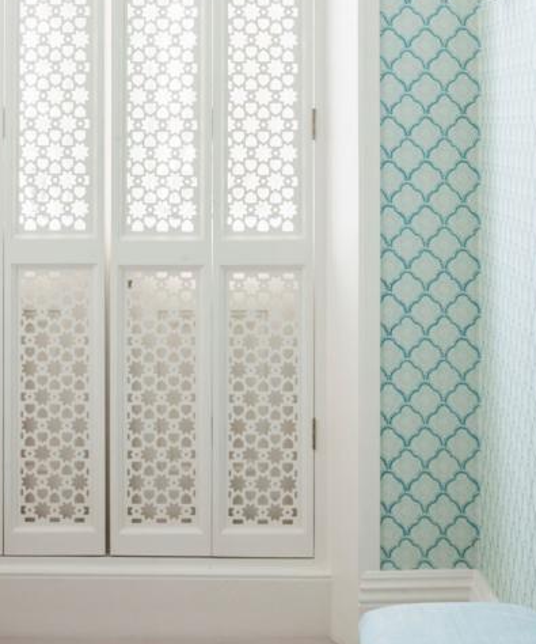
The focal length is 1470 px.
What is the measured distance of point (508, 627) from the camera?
8.33ft

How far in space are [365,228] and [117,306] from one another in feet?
2.47

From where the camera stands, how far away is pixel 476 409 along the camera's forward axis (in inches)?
140

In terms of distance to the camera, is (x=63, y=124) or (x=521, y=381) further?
(x=63, y=124)

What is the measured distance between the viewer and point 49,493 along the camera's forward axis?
3939 mm

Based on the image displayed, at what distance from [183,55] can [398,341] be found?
954mm

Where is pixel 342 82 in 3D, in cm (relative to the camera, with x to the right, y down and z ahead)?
(19, -60, 363)

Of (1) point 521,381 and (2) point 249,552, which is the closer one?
(1) point 521,381

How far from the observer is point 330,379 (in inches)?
152

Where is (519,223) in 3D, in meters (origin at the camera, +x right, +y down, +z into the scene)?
(0.53, -0.21, 3.06)

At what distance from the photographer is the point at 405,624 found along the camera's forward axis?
2.60 m

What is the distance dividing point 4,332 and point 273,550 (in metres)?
0.91

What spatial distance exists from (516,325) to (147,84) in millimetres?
1253

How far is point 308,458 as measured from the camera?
12.9 feet

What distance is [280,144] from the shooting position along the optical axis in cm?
384

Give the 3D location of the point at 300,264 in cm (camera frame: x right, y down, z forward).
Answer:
(9, -15, 387)

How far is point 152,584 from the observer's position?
3.91m

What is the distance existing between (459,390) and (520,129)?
796mm

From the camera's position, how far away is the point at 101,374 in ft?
12.8

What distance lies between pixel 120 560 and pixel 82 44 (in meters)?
1.36
